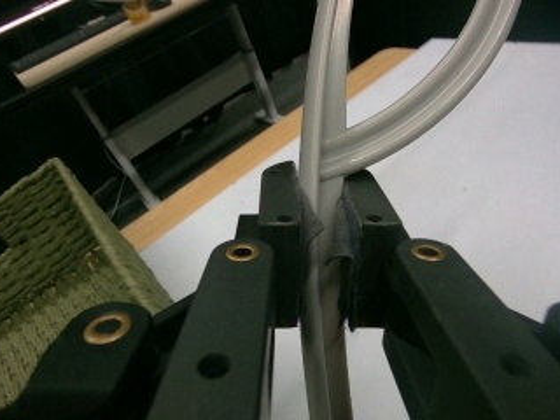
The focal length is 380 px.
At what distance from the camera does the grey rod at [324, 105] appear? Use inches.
About 3.9 inches

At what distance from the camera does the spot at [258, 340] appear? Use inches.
About 2.2 inches

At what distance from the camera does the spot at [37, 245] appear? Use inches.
About 15.5 inches

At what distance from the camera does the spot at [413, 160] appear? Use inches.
About 15.3 inches

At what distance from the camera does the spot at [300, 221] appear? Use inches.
About 3.3 inches

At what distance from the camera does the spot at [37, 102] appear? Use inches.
About 36.5 inches

